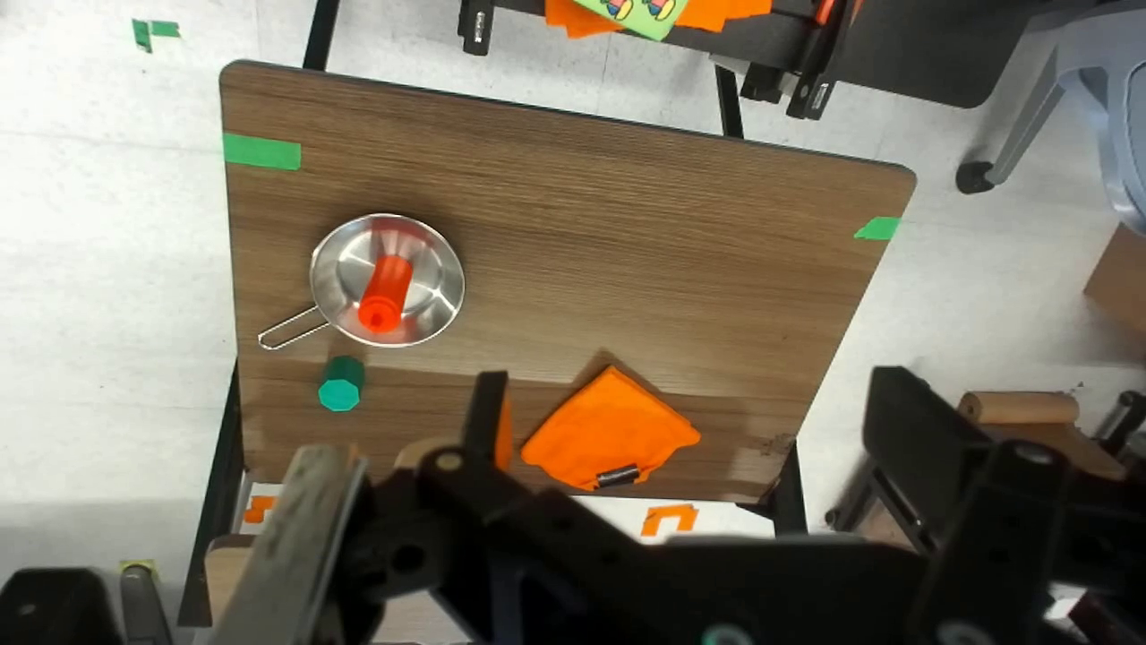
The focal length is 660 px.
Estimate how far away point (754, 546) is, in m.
0.098
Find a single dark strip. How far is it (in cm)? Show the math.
Position in the image: (619, 477)
Endpoints: (596, 484), (639, 471)
Size in the image = √((639 - 596)² + (484 - 471)²) = 45 px
Real size ≈ 5.4 cm
Distance from the camera = focal length × real size / size in the image = 660 × 5.4 / 45 = 79.2 cm
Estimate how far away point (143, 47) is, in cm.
108.1
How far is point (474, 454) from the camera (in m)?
0.120
